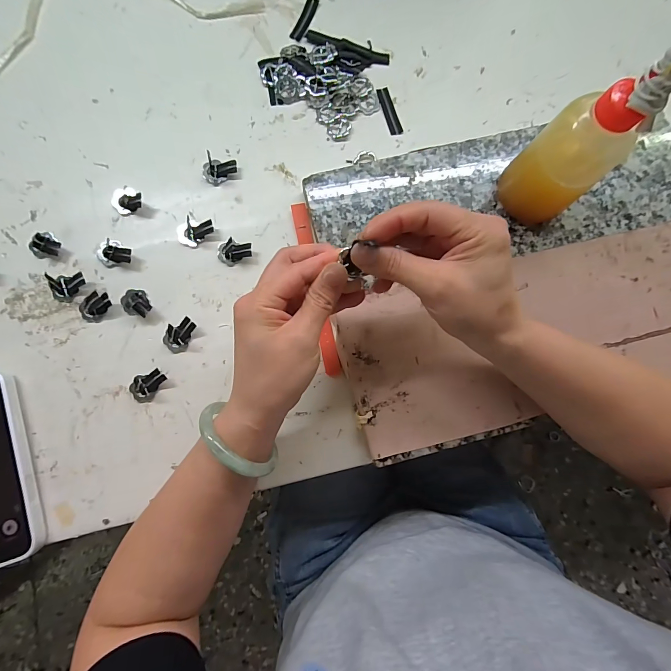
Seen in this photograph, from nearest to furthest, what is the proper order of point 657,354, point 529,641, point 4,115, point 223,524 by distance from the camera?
point 529,641 < point 223,524 < point 657,354 < point 4,115

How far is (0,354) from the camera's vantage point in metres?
0.319

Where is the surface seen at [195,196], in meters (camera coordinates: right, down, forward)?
(-0.144, -0.143, 0.347)

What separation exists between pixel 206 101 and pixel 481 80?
0.991 feet

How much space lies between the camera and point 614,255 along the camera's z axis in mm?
323

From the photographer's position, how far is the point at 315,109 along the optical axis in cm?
36.3

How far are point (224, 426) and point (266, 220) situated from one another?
213 millimetres

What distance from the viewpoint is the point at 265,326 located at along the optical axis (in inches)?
8.52

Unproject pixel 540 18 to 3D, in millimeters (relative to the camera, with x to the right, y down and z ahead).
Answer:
(233, -362, 386)

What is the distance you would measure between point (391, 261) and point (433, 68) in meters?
0.302

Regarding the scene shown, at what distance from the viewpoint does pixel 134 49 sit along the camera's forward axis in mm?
369

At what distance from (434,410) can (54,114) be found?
490 millimetres

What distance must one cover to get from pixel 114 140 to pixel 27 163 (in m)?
0.090

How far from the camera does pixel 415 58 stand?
375 mm

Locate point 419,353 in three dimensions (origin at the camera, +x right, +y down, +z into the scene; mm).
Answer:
(75, 16, 304)

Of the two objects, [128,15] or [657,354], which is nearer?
[657,354]

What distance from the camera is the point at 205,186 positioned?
349mm

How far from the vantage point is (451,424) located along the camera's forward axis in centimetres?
29.8

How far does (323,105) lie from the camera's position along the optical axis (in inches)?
14.30

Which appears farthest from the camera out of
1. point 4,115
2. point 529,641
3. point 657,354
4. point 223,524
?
point 4,115

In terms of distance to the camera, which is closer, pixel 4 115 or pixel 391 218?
pixel 391 218

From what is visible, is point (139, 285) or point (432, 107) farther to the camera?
point (432, 107)

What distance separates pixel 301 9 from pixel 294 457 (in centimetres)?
48.3
